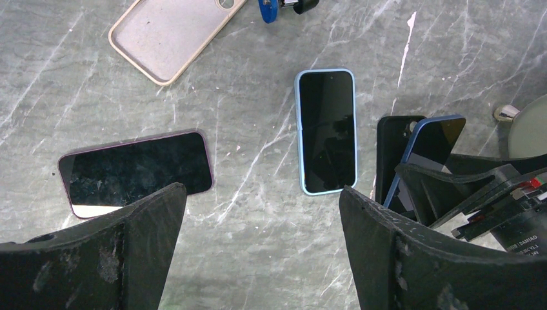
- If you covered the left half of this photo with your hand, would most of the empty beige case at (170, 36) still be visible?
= no
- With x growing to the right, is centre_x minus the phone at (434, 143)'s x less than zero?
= yes
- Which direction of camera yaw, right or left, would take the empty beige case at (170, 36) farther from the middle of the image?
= right
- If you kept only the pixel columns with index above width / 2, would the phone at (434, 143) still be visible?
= yes
